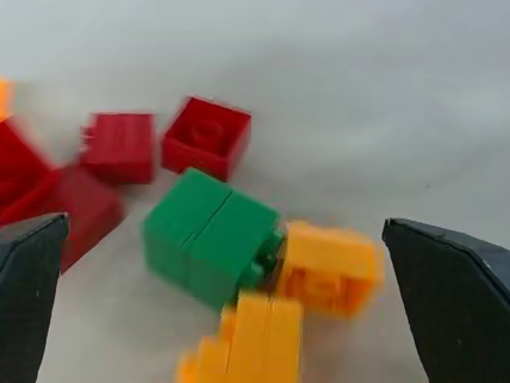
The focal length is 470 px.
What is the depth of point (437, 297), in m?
0.083
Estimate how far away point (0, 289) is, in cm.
6.7
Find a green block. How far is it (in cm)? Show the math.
Position in the image: (209, 233)
Opposite edges: (193, 294), (273, 208)
Apparent span = sqrt((273 - 193)^2 + (294 - 208)^2) = 117 px
Actual span: about 4.2 cm
Distance = focal length * actual span / apparent span = 470 * 4.2 / 117 = 16.9 cm
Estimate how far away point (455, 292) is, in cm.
7.7
